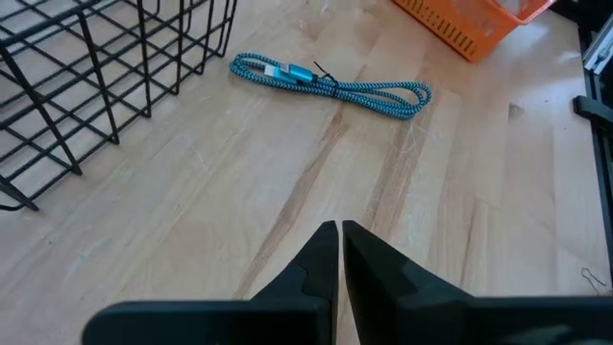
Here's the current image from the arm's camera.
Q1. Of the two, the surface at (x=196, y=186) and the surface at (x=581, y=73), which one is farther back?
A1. The surface at (x=581, y=73).

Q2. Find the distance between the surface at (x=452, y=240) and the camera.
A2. About 207 millimeters.

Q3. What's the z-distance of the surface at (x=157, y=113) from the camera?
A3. About 200 millimeters.

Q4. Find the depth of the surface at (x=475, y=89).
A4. About 298 millimeters.

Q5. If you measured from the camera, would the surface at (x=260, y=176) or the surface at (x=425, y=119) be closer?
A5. The surface at (x=260, y=176).

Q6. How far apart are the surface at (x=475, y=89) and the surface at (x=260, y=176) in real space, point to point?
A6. About 232 millimeters.

